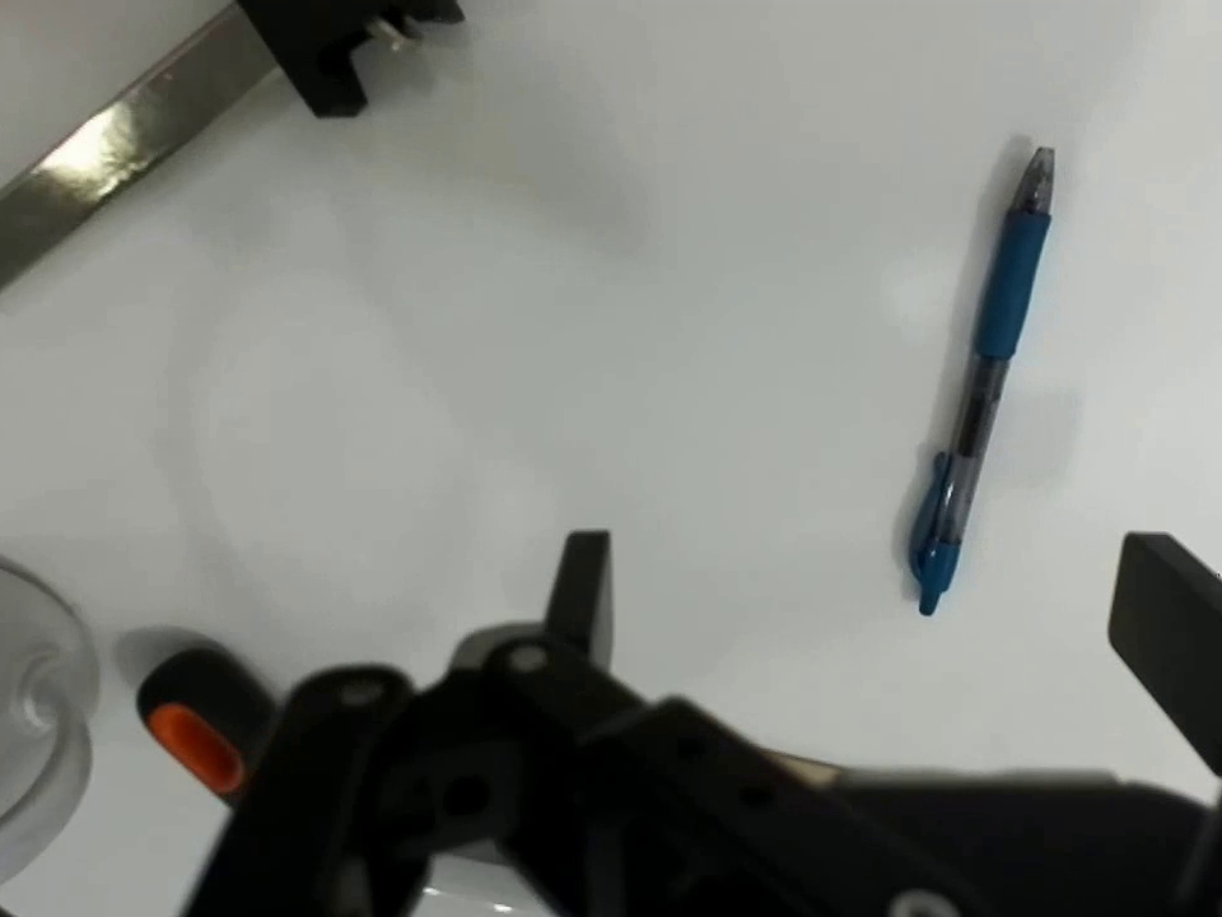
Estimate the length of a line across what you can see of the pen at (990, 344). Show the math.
True size ≈ 13.9 cm
Endpoints: (919, 604), (1045, 147)
Size in pixels = √((1045 − 919)² + (604 − 147)²) = 474 px
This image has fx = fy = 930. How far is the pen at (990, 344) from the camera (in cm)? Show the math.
Depth = focal length × true size ÷ size in pixels = 930 × 13.9 ÷ 474 = 27.3 cm
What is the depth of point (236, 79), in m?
0.23
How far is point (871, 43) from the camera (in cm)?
23.0
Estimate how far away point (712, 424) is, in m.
0.28
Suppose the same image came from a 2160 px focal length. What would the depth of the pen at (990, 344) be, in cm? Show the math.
Depth = focal length × true size ÷ size in pixels = 2160 × 13.9 ÷ 474 = 63.3 cm
